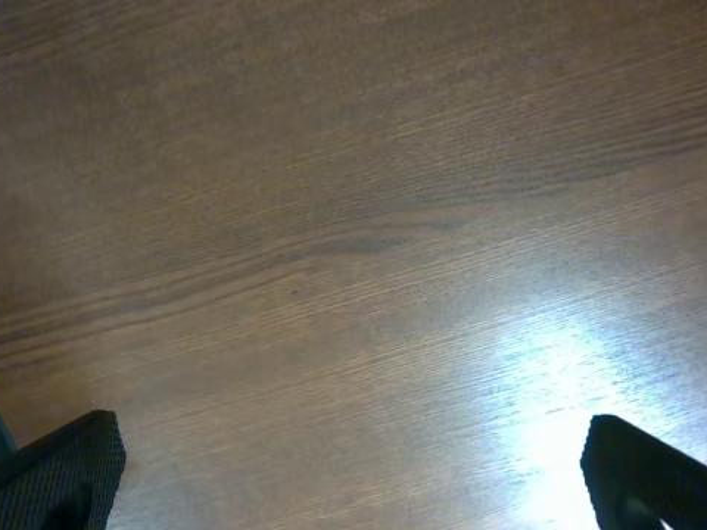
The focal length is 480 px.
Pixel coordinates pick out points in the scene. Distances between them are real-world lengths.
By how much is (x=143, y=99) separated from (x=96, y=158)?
0.158 feet

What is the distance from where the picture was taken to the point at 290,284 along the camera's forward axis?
1.050 feet

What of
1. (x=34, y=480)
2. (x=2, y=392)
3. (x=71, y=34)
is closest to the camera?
(x=34, y=480)

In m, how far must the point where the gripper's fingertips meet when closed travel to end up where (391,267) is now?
0.229

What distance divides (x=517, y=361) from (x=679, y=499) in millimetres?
280

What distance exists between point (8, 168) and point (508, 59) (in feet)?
1.060

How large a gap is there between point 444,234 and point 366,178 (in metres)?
0.064

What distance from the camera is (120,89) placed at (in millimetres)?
293

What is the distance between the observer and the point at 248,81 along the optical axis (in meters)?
0.295

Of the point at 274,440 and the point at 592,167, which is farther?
the point at 274,440

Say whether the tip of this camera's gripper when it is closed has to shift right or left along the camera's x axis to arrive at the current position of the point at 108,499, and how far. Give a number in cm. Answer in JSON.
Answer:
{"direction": "left", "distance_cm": 4.7}

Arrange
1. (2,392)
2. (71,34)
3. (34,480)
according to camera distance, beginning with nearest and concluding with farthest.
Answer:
1. (34,480)
2. (71,34)
3. (2,392)

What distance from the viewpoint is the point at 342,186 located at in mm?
309

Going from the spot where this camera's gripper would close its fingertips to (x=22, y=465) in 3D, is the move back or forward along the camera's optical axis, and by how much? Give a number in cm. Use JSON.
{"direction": "back", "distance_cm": 2.5}

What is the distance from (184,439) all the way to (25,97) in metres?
0.246

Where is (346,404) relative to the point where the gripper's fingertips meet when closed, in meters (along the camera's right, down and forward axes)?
(-0.004, 0.064, 0.244)

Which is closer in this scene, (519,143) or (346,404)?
(519,143)

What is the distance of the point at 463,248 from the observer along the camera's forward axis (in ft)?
1.050

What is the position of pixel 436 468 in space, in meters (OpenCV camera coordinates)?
(0.061, 0.150, 0.351)

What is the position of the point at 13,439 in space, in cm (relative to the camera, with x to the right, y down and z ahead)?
(-24.0, 12.3, 33.4)

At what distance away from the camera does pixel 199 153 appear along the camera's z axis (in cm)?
30.2

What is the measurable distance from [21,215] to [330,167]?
20.2cm

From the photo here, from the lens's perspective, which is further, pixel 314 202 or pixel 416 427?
pixel 416 427

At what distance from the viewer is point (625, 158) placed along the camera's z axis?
1.026 feet

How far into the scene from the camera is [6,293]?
31.4cm

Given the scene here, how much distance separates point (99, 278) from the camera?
314 millimetres

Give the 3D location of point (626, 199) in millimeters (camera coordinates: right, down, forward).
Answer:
(183, -44, 318)
